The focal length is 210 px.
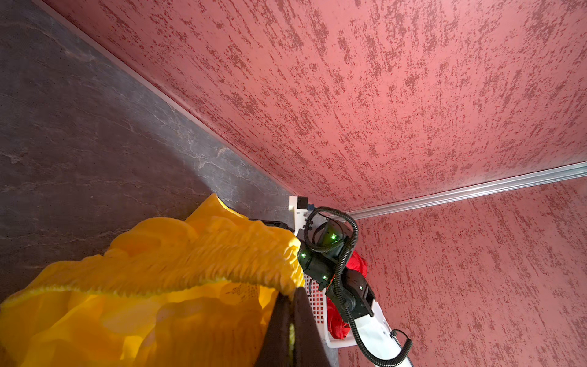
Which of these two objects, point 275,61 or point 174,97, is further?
point 174,97

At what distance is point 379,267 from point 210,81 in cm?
90.3

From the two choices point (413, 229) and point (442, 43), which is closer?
point (442, 43)

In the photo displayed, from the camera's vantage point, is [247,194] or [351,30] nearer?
[351,30]

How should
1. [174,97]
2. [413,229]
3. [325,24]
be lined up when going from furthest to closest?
[413,229]
[174,97]
[325,24]

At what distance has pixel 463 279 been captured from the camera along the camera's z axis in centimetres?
73.4

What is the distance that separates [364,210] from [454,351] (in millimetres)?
538

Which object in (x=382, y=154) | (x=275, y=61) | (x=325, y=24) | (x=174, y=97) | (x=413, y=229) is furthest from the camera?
(x=413, y=229)

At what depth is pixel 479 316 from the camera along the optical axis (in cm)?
67.9

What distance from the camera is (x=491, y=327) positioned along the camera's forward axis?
65.6 centimetres

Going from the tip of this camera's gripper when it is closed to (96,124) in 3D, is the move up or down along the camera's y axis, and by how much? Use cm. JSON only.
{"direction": "up", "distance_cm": 13.2}

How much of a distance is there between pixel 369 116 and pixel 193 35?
0.381m

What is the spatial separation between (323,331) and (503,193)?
2.640ft

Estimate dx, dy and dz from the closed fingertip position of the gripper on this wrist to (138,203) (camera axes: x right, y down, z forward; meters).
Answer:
(-0.247, -0.018, 0.239)

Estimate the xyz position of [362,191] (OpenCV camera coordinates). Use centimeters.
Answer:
(28.4, 3.5, 82.1)

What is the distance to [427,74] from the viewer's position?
0.390 m

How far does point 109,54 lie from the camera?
34.9 centimetres

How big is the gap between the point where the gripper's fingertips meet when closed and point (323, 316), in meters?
0.575

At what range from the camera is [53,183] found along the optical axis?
25.8 centimetres

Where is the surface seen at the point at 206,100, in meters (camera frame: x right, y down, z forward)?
(-0.189, -0.169, 0.459)

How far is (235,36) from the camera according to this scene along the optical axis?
343 mm

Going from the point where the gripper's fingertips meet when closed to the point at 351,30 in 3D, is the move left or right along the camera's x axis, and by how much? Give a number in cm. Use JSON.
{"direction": "right", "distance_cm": 9.7}

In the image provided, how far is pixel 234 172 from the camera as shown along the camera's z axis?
54.5 centimetres

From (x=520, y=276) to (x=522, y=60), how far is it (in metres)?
0.662

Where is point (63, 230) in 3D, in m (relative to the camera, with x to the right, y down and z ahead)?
(-0.284, 0.056, 0.256)

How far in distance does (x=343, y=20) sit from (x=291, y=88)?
144 millimetres

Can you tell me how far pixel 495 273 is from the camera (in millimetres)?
697
